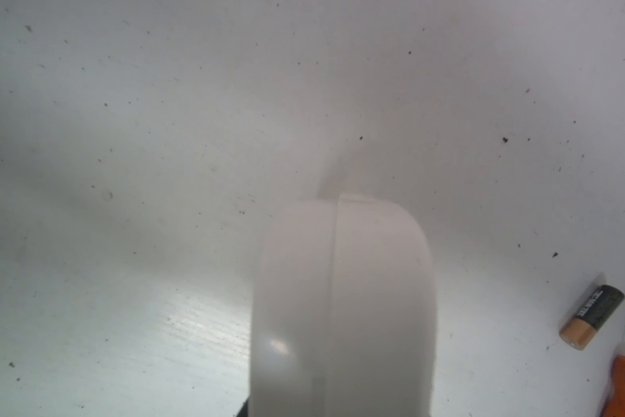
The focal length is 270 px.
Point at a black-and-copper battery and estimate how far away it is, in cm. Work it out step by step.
Position in the image: (579, 331)
Edge pixels: (569, 344), (614, 287)
Size in pixels = √((614 - 569)² + (344 - 287)²) = 73 px
Actual size ≈ 4.9 cm
Distance = focal length × actual size / size in pixels = 270 × 4.9 / 73 = 18.1 cm
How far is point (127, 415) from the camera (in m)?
0.131
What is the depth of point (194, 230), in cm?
12.6
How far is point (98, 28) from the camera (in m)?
0.107
